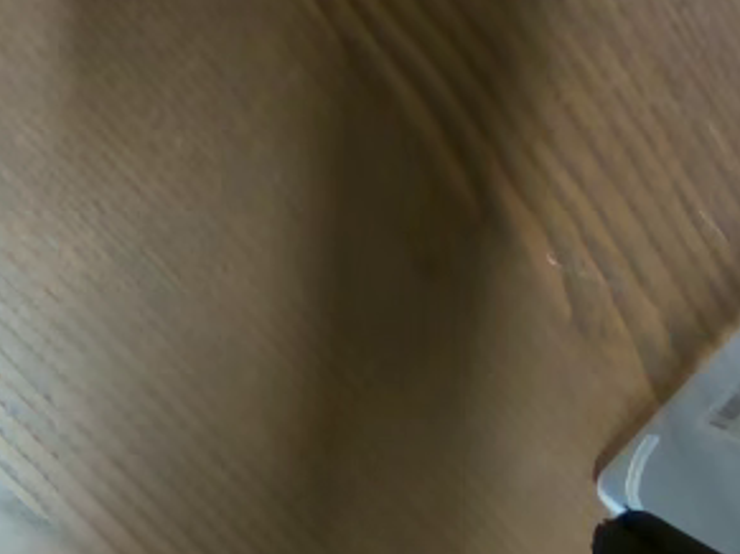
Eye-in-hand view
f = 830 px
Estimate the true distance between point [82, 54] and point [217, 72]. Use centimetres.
about 4.3 centimetres
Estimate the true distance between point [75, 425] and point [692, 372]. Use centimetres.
about 25.1 centimetres
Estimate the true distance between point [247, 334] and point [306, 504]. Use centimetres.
about 7.0 centimetres
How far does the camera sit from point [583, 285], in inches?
about 13.3 inches
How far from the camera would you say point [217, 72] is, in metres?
about 0.263 metres
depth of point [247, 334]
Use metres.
about 0.285 metres
